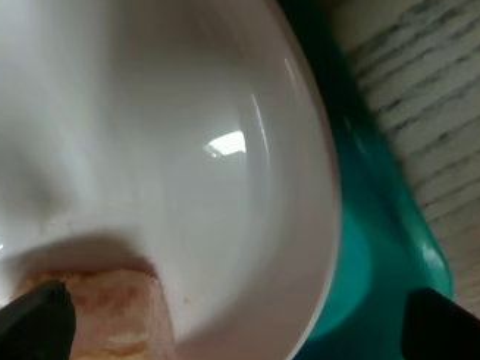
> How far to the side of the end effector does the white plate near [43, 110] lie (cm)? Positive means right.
-3.9
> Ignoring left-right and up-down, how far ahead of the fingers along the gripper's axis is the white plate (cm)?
1.7
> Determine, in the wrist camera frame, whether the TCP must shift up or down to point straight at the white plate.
up
